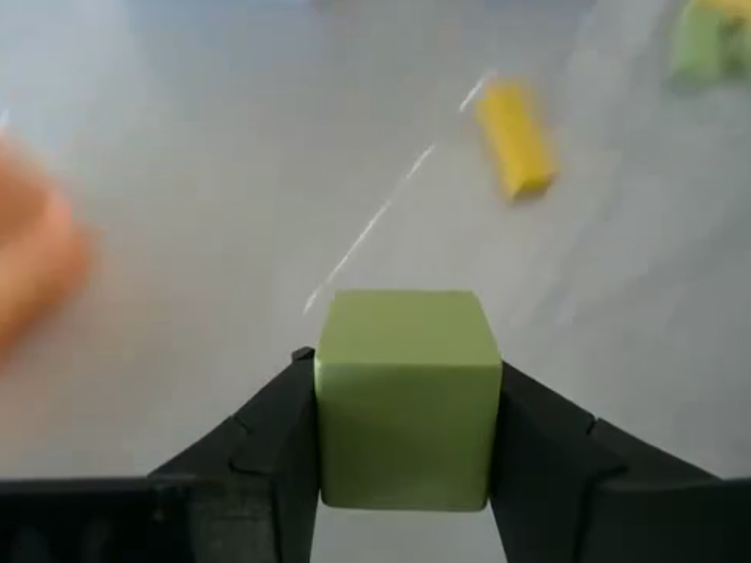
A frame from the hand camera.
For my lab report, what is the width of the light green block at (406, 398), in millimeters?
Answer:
~30 mm
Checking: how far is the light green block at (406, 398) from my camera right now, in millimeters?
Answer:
~83 mm
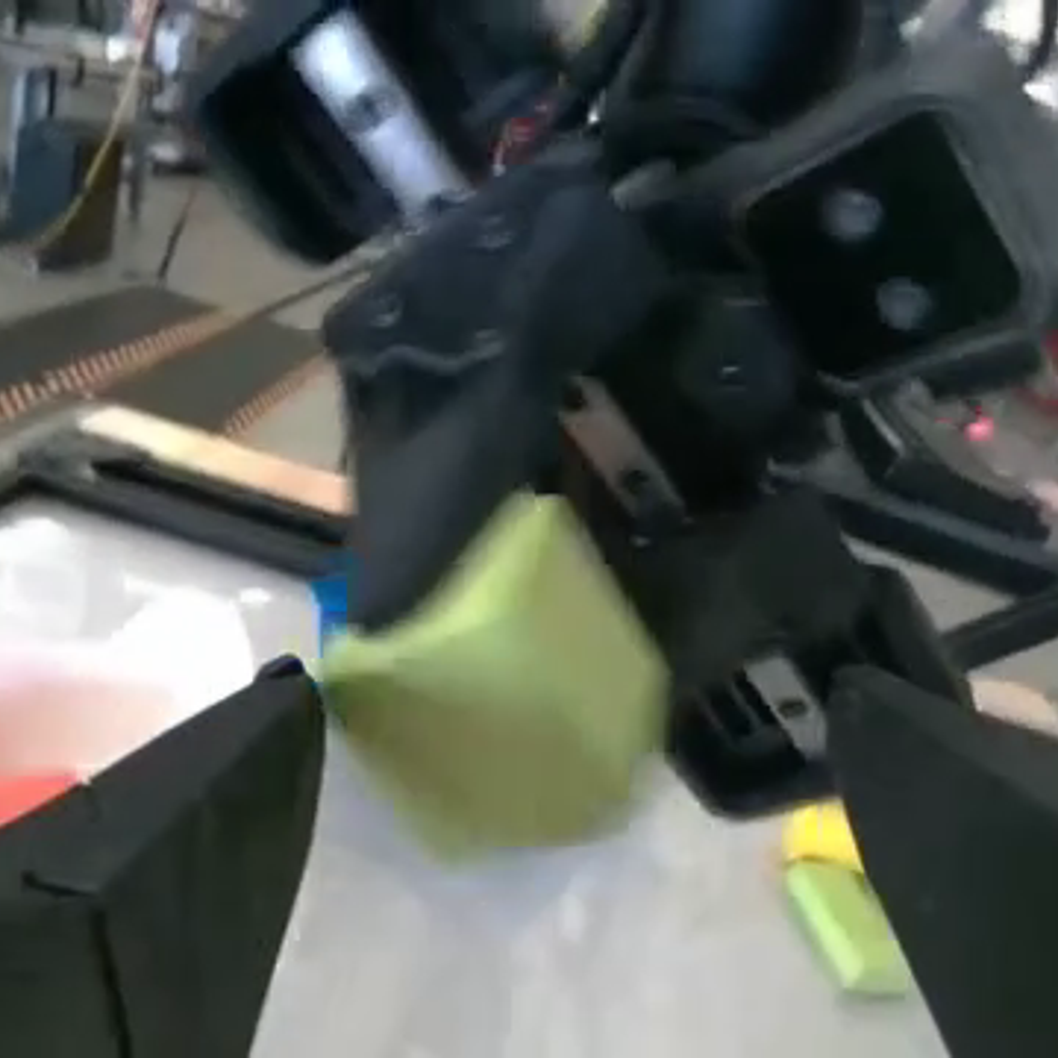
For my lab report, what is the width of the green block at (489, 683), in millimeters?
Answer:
~39 mm
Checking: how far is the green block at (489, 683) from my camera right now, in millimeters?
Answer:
~107 mm
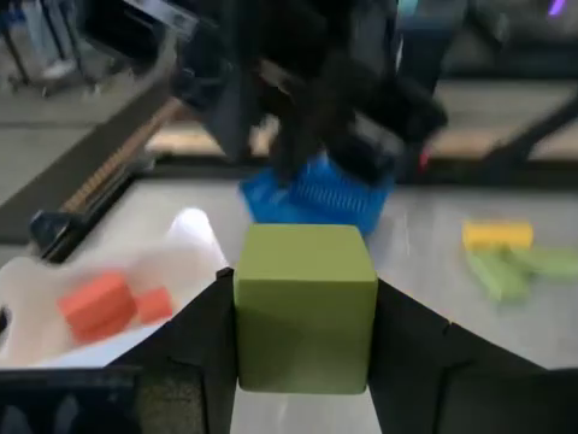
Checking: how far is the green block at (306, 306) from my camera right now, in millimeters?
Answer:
~85 mm
